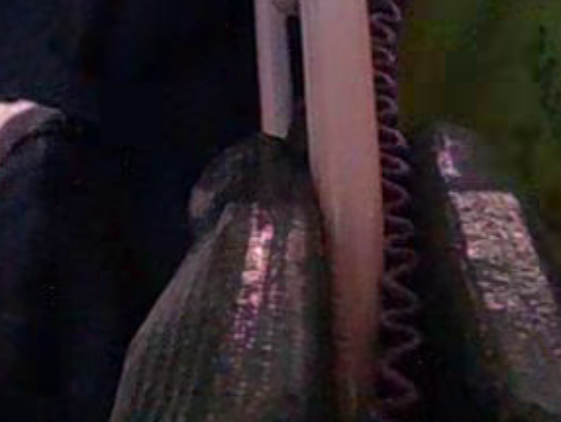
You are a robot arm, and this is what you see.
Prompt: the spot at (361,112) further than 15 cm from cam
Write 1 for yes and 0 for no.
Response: 0

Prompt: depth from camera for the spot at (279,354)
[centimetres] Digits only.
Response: 6.1

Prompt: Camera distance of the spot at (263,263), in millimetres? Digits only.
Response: 66

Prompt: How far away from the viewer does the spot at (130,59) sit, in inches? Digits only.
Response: 8.9

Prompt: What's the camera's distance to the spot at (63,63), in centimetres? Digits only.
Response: 22.6

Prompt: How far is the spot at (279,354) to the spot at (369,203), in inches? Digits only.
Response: 0.7

